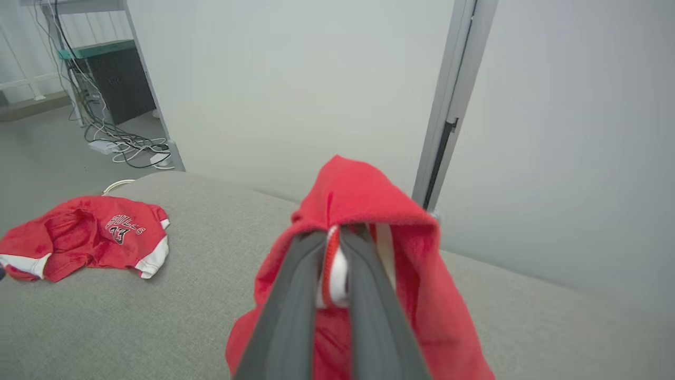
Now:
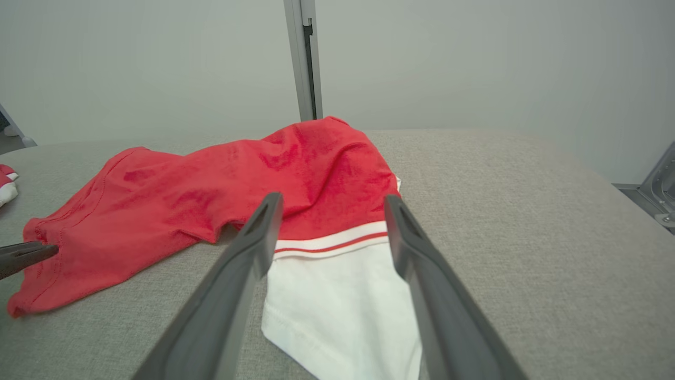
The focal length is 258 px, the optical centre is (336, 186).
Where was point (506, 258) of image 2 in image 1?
out of view
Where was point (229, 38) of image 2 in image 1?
[367, 116]
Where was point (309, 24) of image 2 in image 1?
[453, 122]
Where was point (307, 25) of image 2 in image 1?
[451, 122]
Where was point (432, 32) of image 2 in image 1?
[597, 167]
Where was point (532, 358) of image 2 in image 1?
out of view
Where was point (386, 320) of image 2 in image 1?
out of view
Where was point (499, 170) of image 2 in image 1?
out of view
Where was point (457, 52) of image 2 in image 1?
[621, 194]
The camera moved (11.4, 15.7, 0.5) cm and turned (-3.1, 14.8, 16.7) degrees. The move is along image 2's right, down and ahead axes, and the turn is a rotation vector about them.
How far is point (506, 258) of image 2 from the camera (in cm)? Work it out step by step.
Match in image 1: out of view, so can't triangulate
Depth by eye ≈ 21.3 cm
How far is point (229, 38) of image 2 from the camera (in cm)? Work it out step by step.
Match in image 1: (367, 116)
Lens distortion: small
With the camera's turn undone = (367, 116) rotated by (3.1, -14.8, -16.7) degrees = (277, 104)
Shift in y = 104 - 38 = 66 px
Pixels from centre = 104 - 186 = -82 px
Depth = (focal length * move down - pixels from centre * move ahead) / shift = (258 * 15.7 - (-82) * 0.5) / 66 = (4050.6 - (-41)) / 66 = 4091.6 / 66 = 62.0 cm
